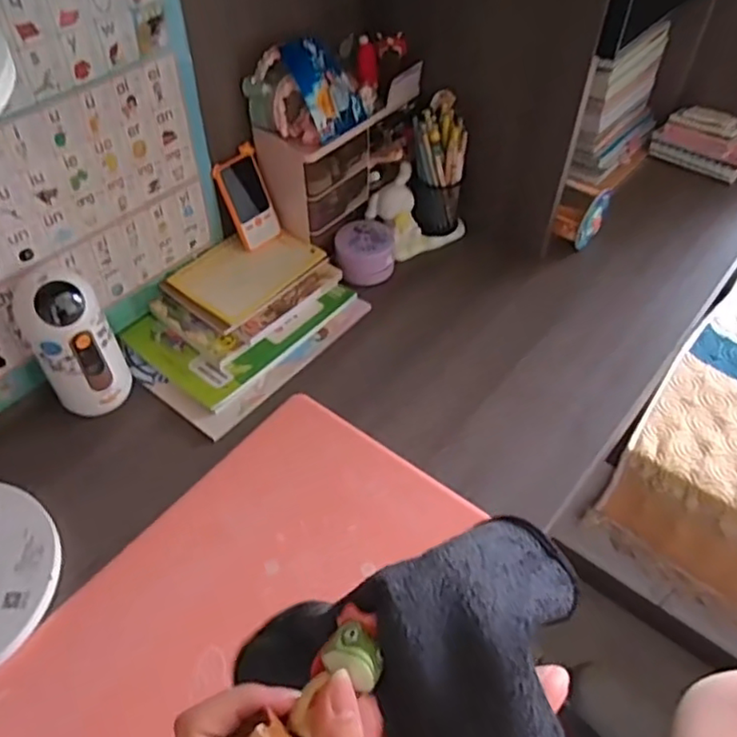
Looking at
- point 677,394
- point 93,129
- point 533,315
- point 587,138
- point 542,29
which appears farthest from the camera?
point 677,394

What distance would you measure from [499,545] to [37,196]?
22.21 inches

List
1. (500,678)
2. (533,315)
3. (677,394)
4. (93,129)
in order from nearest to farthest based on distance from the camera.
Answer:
(500,678) < (93,129) < (533,315) < (677,394)

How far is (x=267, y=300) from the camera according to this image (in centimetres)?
80.8

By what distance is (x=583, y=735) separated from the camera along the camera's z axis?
1.100 meters

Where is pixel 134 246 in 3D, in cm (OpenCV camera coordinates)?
(-27.7, -14.4, 74.6)

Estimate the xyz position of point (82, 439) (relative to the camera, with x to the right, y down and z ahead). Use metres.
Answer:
(-0.333, 0.083, 0.731)

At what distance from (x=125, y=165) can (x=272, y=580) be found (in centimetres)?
46.5

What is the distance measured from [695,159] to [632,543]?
0.653 metres

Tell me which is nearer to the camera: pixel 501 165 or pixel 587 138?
pixel 501 165

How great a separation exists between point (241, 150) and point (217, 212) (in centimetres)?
8.4

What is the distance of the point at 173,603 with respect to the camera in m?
0.598

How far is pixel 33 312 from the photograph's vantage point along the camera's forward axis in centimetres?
61.6

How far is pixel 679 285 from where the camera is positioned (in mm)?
874

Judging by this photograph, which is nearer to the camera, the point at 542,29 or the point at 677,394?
the point at 542,29

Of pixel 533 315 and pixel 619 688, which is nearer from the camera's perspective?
pixel 533 315

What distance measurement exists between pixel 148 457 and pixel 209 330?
170 mm

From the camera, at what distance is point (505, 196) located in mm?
889

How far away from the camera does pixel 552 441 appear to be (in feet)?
2.350

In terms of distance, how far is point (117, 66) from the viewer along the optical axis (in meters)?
0.619

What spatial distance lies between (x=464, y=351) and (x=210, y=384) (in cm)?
31.9

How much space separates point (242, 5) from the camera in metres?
0.709

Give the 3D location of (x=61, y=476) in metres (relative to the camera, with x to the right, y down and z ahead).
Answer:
(-0.342, 0.121, 0.697)
